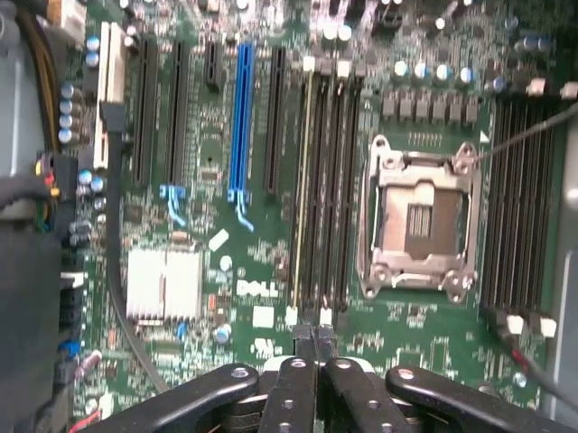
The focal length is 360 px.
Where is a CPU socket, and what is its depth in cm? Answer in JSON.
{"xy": [420, 198], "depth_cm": 22.5}
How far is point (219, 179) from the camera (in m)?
0.227
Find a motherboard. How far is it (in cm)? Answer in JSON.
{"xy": [312, 180], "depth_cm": 22.4}
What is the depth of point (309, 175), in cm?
22.4
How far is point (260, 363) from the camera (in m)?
0.231
